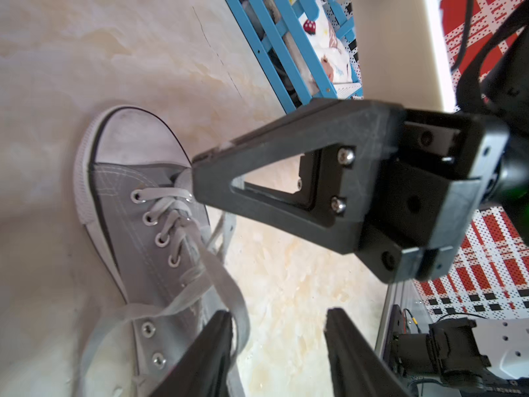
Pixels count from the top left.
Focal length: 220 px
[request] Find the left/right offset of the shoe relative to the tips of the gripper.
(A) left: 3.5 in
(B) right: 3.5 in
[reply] A
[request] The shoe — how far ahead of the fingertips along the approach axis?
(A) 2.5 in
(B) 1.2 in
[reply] A
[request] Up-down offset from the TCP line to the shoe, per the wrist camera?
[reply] up: 0.4 in
